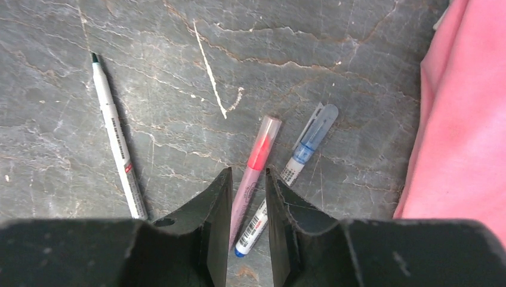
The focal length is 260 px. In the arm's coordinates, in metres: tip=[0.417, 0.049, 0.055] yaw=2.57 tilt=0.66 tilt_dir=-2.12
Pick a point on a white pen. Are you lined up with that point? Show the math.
White pen: pixel (108, 107)
Spot straight below the gripper: (250, 156)
Offset right in the picture ~ -0.100 m
Offset up in the picture ~ 0.034 m
Picture right, in the arm's axes = (cos(yaw), sin(yaw)) = (cos(2.57), sin(2.57)) = (-0.841, 0.541)
Picture up, in the arm's axes = (-sin(yaw), cos(yaw)) = (-0.541, -0.841)
Move = offset right * picture right + offset up * picture up = -0.100 * (-0.841, 0.541) + 0.034 * (-0.541, -0.841) = (0.066, -0.083) m
Target = tip + move = (0.417, 0.049) + (0.066, -0.083) = (0.483, -0.034) m
Length of the move = sqrt(0.066**2 + (-0.083)**2) = 0.106 m
Lined up (within 0.02 m)? 0.106 >= 0.02, so no
